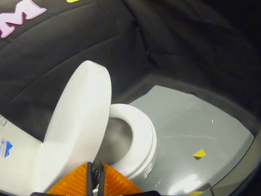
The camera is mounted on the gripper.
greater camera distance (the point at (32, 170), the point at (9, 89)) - the point at (9, 89)
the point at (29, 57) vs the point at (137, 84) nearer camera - the point at (29, 57)
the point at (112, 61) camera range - 0.829 m
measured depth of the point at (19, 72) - 0.524 m
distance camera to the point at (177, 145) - 0.544 m
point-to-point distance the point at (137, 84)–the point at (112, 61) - 0.306 m
